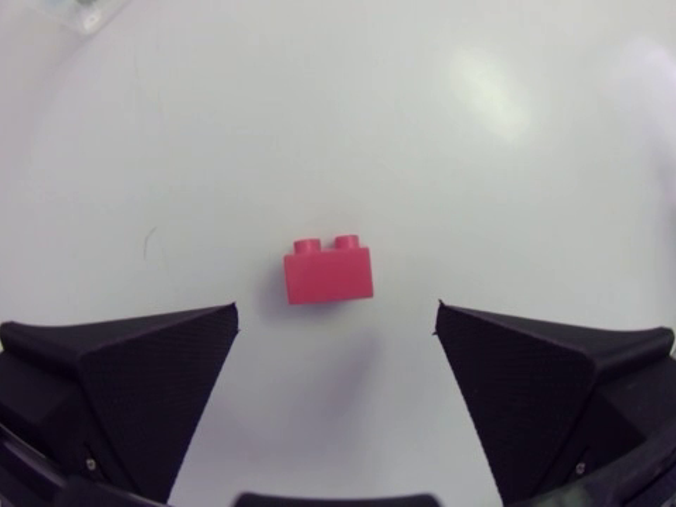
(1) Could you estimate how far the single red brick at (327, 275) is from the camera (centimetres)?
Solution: 11.3 cm
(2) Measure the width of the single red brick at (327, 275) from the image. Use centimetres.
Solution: 2.0 cm
